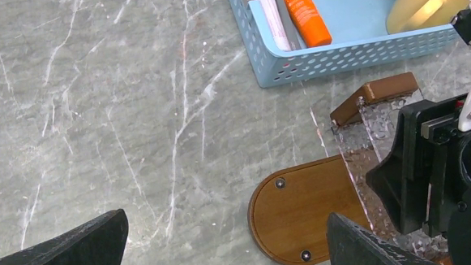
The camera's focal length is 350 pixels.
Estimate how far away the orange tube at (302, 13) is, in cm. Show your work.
Actual size ≈ 3.1 cm
Edge pixels: (292, 19), (315, 6)
Size in the image = sqrt((315 - 292)^2 + (19 - 6)^2) = 26 px
Depth = focal length * actual size / size in the image = 350 * 3.1 / 26 = 41.7 cm
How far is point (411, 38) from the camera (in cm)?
37.9
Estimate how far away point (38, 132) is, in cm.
34.9
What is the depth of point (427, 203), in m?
0.255
